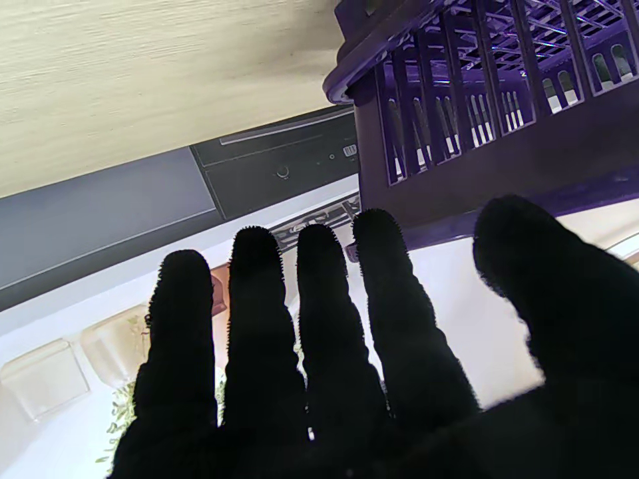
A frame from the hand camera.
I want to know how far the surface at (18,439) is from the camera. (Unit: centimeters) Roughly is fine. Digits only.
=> 38
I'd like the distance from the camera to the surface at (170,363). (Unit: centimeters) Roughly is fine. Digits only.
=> 9
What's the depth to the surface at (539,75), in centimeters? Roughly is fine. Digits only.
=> 18
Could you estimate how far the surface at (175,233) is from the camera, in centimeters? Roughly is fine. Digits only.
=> 49
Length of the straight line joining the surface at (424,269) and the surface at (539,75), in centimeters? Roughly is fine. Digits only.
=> 54
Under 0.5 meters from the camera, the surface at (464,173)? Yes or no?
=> yes
